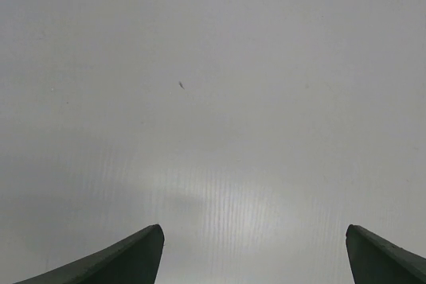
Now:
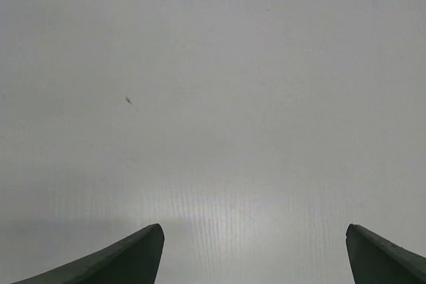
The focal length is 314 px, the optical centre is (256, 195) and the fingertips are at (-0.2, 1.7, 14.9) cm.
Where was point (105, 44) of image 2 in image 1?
[167, 30]
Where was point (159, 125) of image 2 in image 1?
[205, 112]
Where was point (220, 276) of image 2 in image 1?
[239, 261]
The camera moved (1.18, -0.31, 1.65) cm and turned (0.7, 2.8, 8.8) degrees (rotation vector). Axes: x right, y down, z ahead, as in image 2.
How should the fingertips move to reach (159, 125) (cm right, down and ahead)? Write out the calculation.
Same point in image 1: (205, 112)
Lens distortion: small
With the camera's turn undone = (205, 112) rotated by (-0.7, -2.8, -8.8) degrees = (177, 125)
Parallax in x = 177 - 159 = 18 px
Pixels from centre = 177 - 256 = -79 px
Depth = (focal length · move right - pixels from centre · move ahead) / parallax = (314 · 1.18 - (-79) · 1.65) / 18 = (370.52 - (-130.35)) / 18 = 500.87 / 18 = 27.8 cm
Right of the camera ≈ -8.7 cm
Down from the camera ≈ -6.3 cm
Offset = (right, down, depth) - fingertips = (-8.7, -6.3, 27.8) - (-0.2, 1.7, 14.9) = (-8.5, -8.0, 12.9) cm
Would closing now pinch that exact spot? no
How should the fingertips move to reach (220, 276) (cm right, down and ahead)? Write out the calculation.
Same point in image 1: (239, 261)
Lens distortion: small
With the camera's turn undone = (239, 261) rotated by (-0.7, -2.8, -8.8) degrees = (234, 268)
Parallax in x = 234 - 220 = 14 px
Pixels from centre = 234 - 256 = -22 px
Depth = (focal length · move right - pixels from centre · move ahead) / parallax = (314 · 1.18 - (-22) · 1.65) / 14 = (370.52 - (-36.3)) / 14 = 406.82 / 14 = 29.1 cm
Right of the camera = (x - centre x) · depth / focal length = (220 - 256) · 29.1 / 314 = -3.3 cm
Down from the camera = (y - centre y) · depth / focal length = (276 - 195) · 29.1 / 314 = 7.5 cm
Offset = (right, down, depth) - fingertips = (-3.3, 7.5, 29.1) - (-0.2, 1.7, 14.9) = (-3.1, 5.8, 14.2) cm
Would closing now pinch that exact spot? no
